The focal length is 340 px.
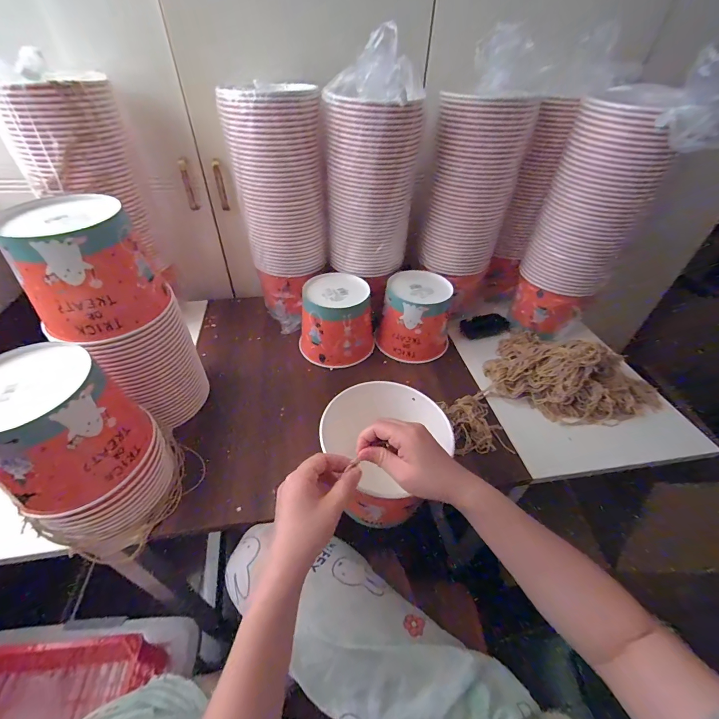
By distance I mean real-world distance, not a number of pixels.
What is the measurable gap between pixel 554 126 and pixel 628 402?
0.530 metres

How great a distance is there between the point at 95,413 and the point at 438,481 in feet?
1.244

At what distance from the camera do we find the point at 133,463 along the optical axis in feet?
1.428

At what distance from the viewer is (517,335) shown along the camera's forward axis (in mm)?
799

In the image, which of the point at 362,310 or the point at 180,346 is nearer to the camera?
the point at 180,346

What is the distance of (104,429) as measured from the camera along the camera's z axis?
0.387 m

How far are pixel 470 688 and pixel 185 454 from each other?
1.602 feet

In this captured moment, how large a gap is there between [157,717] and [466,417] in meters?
0.604

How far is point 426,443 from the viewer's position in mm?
337

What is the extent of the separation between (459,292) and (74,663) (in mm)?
1133

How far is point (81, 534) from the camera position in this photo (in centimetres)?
42.9

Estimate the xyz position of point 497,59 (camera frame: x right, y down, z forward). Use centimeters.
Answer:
(22.6, -49.3, 56.1)

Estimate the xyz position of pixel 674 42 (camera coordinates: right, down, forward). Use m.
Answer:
(0.564, -0.569, 0.620)

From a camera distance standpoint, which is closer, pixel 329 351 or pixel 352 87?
pixel 352 87

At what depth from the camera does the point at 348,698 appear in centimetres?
39.2

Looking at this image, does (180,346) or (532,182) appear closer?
(180,346)

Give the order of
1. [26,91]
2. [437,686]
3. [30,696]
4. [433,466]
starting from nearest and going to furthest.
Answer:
[433,466] < [437,686] < [26,91] < [30,696]

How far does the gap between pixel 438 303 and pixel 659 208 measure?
1.474ft

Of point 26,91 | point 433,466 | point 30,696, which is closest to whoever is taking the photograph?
point 433,466

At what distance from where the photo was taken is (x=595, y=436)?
64.8 centimetres

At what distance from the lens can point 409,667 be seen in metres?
0.396

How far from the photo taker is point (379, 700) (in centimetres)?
38.0

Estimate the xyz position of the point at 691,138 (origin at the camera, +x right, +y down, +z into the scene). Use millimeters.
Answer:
(485, -322, 506)
